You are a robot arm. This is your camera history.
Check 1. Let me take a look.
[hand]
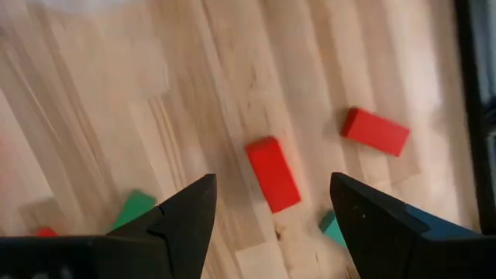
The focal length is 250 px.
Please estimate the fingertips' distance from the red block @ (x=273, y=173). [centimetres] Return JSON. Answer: {"result_cm": 11.2}
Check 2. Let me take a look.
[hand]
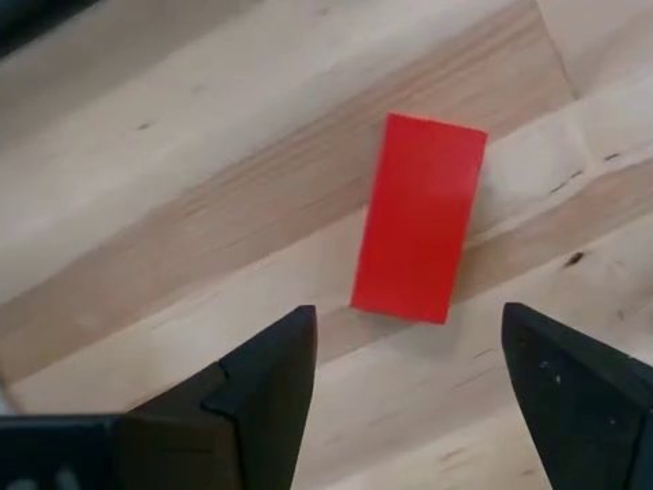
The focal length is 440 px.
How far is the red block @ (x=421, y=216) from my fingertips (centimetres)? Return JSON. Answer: {"result_cm": 3.8}
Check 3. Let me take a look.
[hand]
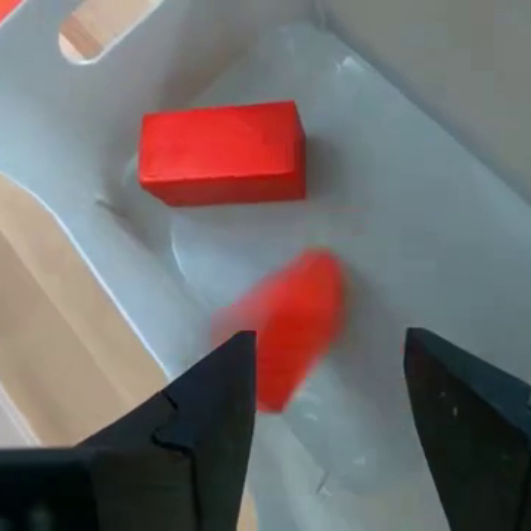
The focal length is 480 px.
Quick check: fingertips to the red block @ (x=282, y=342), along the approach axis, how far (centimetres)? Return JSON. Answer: {"result_cm": 5.1}
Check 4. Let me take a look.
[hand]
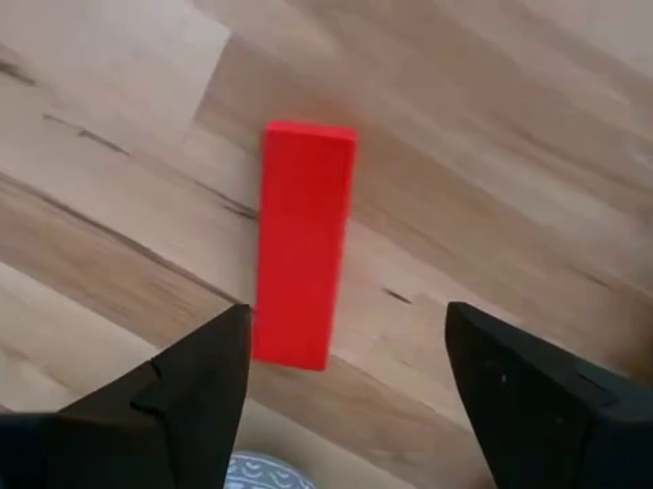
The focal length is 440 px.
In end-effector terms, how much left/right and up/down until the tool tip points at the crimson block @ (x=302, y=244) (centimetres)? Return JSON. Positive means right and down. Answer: {"right_cm": -1.3, "down_cm": -0.3}
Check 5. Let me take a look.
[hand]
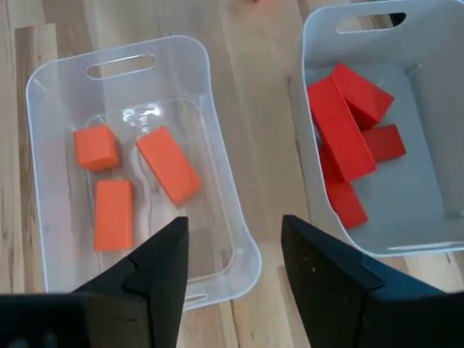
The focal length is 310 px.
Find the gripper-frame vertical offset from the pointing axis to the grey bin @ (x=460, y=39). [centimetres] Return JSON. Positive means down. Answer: {"down_cm": -7.1}
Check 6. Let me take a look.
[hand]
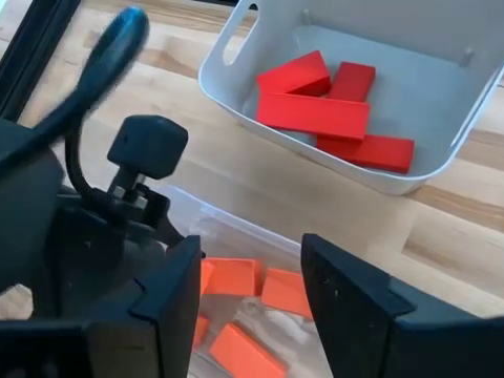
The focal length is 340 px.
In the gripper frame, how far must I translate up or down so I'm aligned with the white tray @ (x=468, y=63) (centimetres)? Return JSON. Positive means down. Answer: {"down_cm": -5.6}
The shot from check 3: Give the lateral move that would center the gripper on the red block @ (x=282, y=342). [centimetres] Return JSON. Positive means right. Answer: {"right_cm": -1.3}
